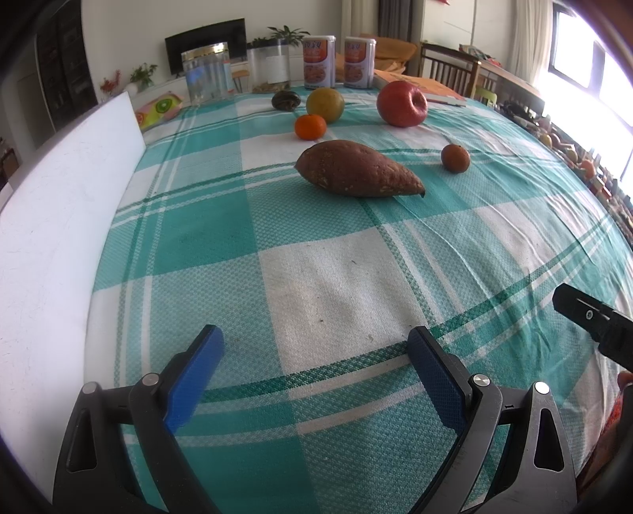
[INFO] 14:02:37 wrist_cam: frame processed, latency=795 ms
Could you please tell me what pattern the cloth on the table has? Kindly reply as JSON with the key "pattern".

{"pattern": "checked"}

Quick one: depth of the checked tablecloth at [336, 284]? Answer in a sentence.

The estimated depth of the checked tablecloth at [336, 284] from the camera is 5 inches.

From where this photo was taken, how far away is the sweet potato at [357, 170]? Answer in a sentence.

The picture puts the sweet potato at [357, 170] at a depth of 6 inches.

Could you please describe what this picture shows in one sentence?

A gripper with open jaws is held over a table with a green and white checked cloth, on which fruit, a sweet potato and some containers are placed in a bright room.

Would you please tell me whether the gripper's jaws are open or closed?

The gripper's jaws are open, with a wide gap between them.

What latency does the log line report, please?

795 ms

